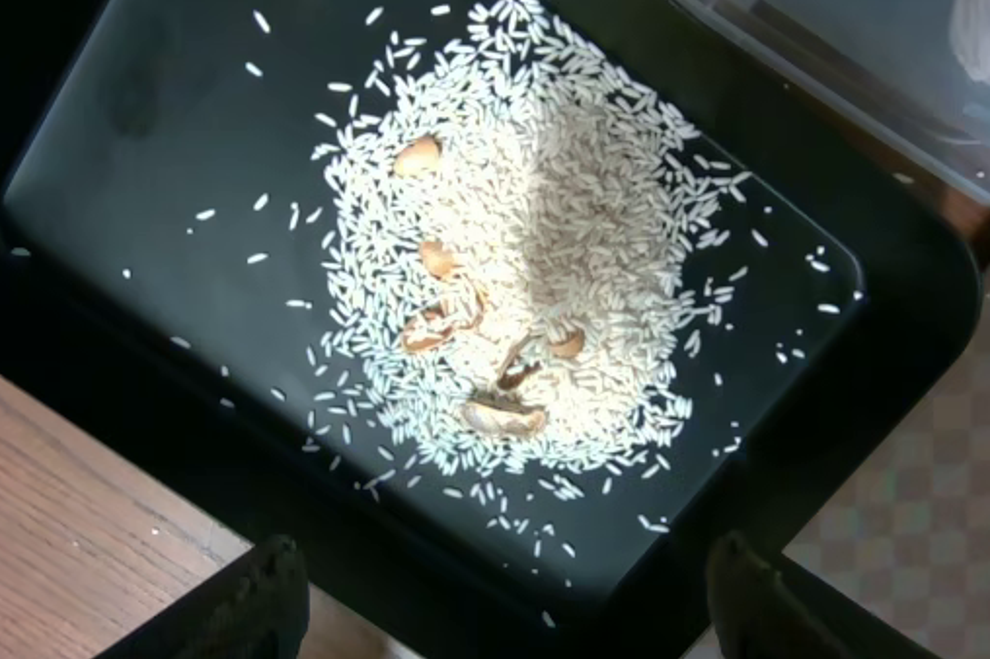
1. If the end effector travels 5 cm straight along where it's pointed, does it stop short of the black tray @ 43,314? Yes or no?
yes
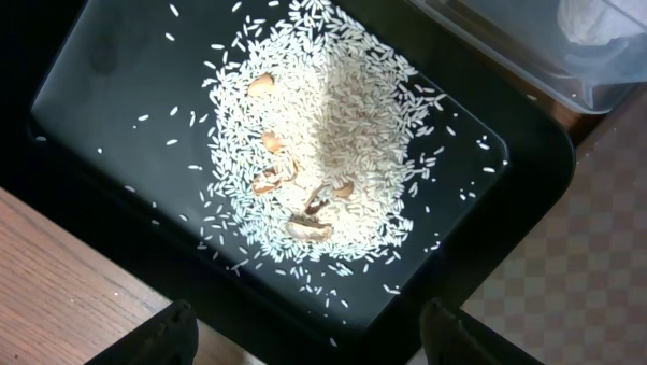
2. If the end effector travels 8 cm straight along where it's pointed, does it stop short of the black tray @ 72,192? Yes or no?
yes
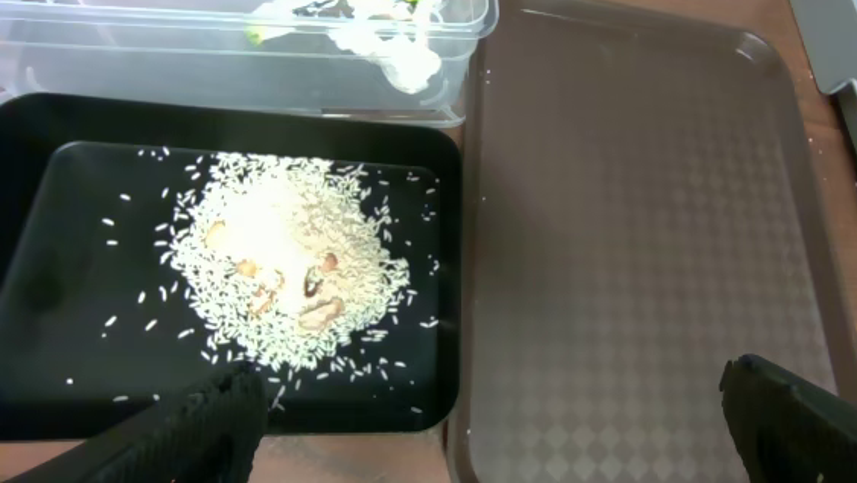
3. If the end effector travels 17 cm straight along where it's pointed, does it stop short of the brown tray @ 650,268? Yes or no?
yes
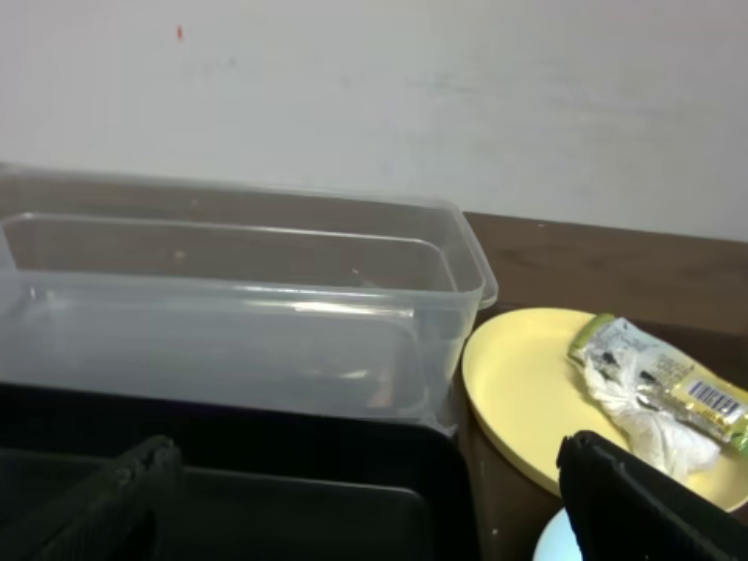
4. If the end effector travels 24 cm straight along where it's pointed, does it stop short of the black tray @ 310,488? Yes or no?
no
